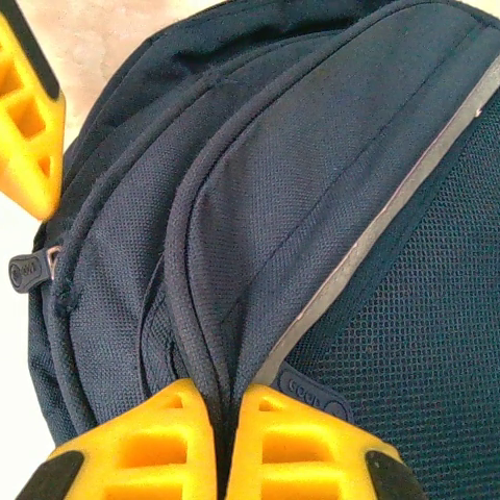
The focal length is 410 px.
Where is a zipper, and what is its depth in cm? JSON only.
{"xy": [30, 270], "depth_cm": 13.4}
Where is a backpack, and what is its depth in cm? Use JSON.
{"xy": [301, 210], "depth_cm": 11.6}
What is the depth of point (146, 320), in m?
0.104
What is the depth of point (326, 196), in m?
0.120
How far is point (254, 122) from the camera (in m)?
0.126
